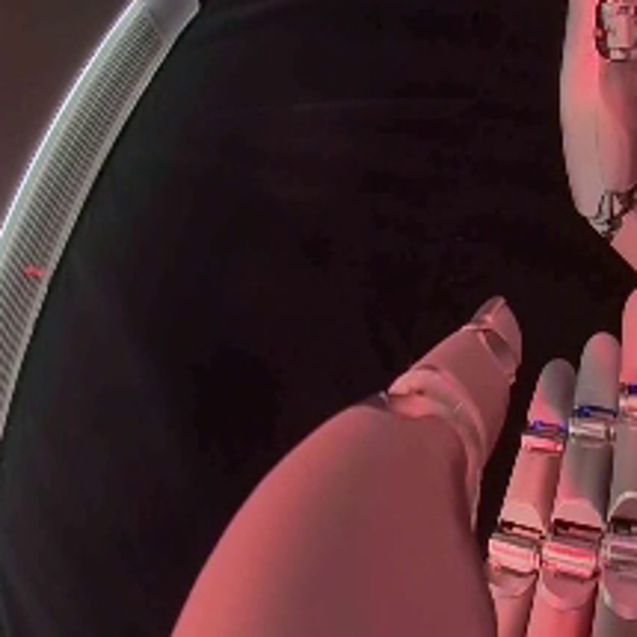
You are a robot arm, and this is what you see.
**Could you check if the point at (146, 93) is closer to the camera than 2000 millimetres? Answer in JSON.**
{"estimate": true}

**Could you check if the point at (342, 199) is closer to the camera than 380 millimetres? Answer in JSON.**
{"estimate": false}

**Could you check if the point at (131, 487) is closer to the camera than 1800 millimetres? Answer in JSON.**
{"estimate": true}

